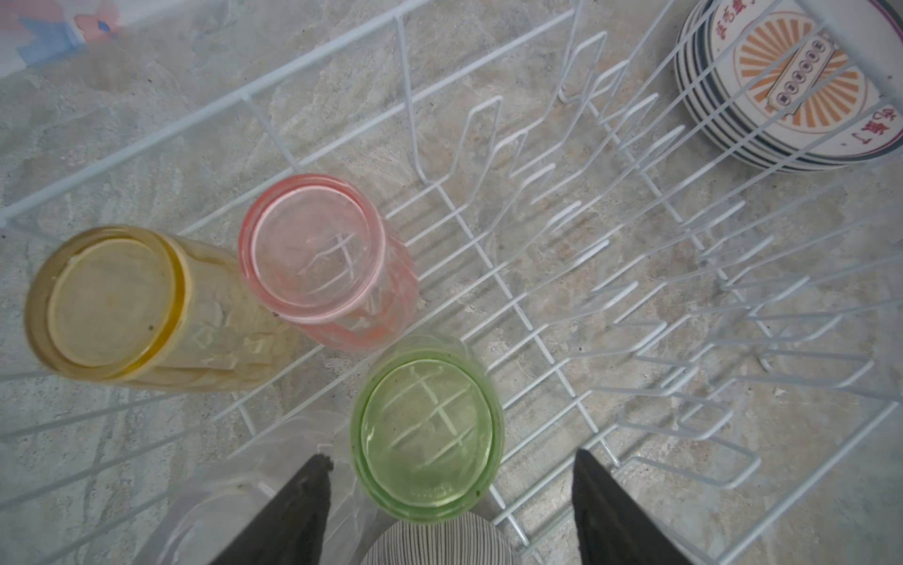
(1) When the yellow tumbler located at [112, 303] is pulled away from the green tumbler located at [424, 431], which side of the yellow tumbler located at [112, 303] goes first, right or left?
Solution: left
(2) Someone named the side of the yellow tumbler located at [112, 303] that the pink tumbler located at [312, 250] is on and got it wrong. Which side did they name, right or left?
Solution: left
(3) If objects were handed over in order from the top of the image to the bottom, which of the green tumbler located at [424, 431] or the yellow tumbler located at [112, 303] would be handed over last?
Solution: the green tumbler
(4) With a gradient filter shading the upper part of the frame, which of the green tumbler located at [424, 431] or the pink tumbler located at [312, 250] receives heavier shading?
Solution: the pink tumbler
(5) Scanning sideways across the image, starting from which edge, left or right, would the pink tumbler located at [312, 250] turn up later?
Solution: right
